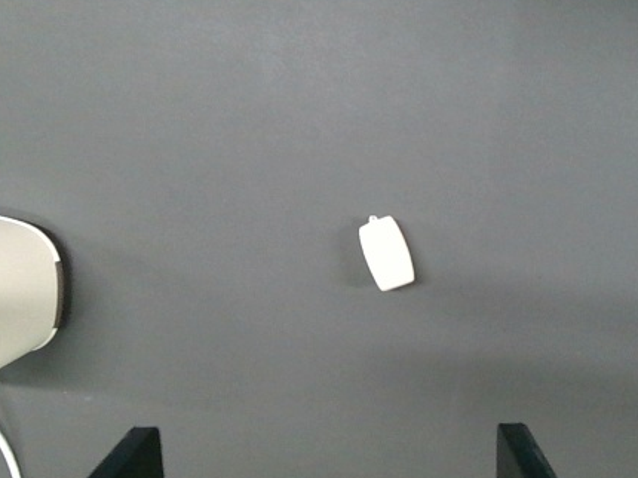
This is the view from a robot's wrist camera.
> What is the distance between the camera and the point at <76, 37>, in centimeters? Leave out the unit.
56.0
> Is the point at <359, 465> or the point at <588, 143> the nearer one?
point at <588, 143>
> From this vantage point, how far off is the point at <61, 456>, in centimeters? Leave out the unit.
64.7
> Please give distance of the point at <76, 37> from the point at <422, 61>. (Unit: centimeters) Leave out the unit.
32.5
> Which of these is closer to the viewer: the point at <266, 371> or the point at <422, 61>?
point at <422, 61>
> how far away is the point at <341, 79> from the camera in this shot
(Unit: centimeters) Leave out the unit.
52.6
> Could you work out the distance between the point at <341, 79> and the point at <359, 465>, in centimeters? Leave out the unit.
38.7
